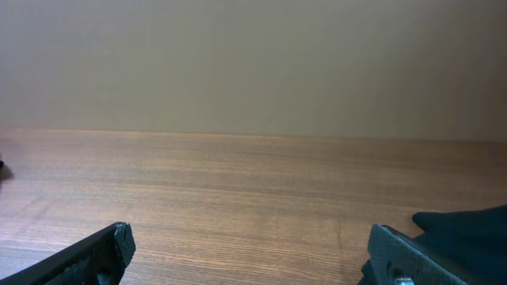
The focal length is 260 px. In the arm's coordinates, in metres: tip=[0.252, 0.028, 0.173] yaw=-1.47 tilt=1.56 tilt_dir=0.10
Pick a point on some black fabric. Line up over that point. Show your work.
Black fabric: pixel (465, 234)
Spot straight below the gripper: below the image
Error right in the image ≈ 0.254 m
Error up in the image ≈ 0.161 m
Image right, in the arm's axes = (cos(yaw), sin(yaw)) = (cos(-1.47), sin(-1.47)) = (0.101, -0.995)
Image up, in the arm's axes = (-sin(yaw), cos(yaw)) = (0.995, 0.101)
Move = error right × image right + error up × image up = 0.254 × (0.101, -0.995) + 0.161 × (0.995, 0.101) = (0.186, -0.236) m
Goal = tip + move = (0.252, 0.028) + (0.186, -0.236) = (0.438, -0.208) m
Distance to move = √(0.186² + (-0.236)²) = 0.300 m
Lined up already (within 0.02 m)? 0.300 ≥ 0.02, so no
